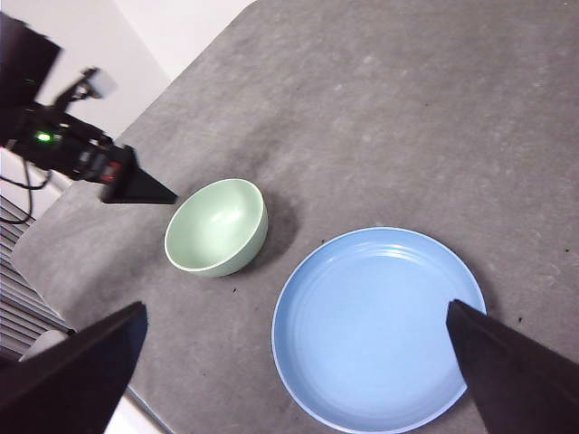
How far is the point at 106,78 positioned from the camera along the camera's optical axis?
0.434 metres

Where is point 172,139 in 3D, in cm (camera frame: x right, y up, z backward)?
(-22.5, 13.8, -73.8)

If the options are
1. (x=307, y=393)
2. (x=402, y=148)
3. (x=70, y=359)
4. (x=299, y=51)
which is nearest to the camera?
(x=70, y=359)

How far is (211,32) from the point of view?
3.782ft

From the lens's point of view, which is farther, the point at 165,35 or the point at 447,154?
the point at 165,35

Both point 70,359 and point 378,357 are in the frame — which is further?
point 378,357

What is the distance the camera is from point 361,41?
69.7cm

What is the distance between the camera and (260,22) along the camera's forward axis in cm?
88.3

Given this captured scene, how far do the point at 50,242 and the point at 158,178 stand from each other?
0.693 feet

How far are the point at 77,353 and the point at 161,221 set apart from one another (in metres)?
0.549

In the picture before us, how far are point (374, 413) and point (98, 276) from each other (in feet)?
1.439

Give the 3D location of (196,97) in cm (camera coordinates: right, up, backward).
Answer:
(-19.4, 23.1, -79.5)

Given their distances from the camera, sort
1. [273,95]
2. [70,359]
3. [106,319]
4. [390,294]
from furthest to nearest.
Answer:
[273,95] > [390,294] > [106,319] > [70,359]

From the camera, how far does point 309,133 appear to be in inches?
23.85

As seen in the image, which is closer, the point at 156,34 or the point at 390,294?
the point at 390,294

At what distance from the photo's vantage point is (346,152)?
1.817 ft

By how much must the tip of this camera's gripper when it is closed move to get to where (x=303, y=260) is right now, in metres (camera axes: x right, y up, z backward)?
(0.006, -0.019, -0.314)

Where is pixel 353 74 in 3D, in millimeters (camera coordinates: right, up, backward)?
(90, 224, -649)

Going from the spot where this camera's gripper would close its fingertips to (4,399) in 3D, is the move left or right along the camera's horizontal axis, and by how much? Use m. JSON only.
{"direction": "left", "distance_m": 0.053}

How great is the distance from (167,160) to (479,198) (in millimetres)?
501

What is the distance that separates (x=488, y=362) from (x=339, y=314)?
1.045 ft

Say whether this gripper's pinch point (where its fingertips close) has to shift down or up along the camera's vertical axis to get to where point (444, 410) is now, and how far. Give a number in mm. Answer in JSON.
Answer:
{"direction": "down", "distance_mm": 120}

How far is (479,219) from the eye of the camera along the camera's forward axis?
16.67 inches

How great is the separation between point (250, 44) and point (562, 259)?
696 mm

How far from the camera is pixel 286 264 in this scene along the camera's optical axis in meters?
0.480

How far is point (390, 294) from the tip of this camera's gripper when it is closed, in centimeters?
29.9

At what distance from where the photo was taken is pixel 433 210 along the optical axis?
450 millimetres
